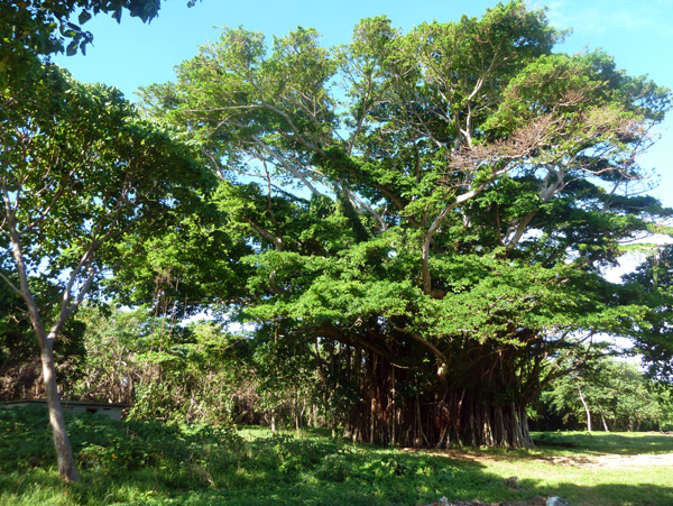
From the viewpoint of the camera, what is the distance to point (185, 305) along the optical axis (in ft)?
41.9

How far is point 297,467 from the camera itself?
6.21 m

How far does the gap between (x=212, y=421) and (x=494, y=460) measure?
688 cm

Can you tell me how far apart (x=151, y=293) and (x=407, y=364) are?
299 inches

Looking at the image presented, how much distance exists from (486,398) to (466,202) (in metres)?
5.92

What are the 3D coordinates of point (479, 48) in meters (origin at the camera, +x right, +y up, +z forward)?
(3.89, 5.55, 11.51)

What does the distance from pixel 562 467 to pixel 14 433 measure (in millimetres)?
9940

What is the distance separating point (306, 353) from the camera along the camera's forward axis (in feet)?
41.0

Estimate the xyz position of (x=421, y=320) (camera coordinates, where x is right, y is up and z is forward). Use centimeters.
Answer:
(198, -157, 989)

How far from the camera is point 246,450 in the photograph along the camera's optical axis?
22.4ft

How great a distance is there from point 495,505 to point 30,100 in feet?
23.2

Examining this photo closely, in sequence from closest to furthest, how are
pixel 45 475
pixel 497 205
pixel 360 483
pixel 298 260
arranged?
pixel 45 475 → pixel 360 483 → pixel 298 260 → pixel 497 205

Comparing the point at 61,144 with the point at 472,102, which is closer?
the point at 61,144

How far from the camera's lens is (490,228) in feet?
42.4

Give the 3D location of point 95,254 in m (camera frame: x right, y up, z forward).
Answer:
(-4.23, -0.02, 7.45)

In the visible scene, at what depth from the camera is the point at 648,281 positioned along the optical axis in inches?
531

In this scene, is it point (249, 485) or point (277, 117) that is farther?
point (277, 117)

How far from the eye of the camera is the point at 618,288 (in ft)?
39.8

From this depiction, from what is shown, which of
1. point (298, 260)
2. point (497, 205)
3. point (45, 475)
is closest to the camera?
point (45, 475)

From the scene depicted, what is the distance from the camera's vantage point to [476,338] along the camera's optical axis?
9.70 metres

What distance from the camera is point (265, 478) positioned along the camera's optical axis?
5566 mm

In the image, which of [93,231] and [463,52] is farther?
[463,52]

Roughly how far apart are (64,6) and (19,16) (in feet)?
0.97
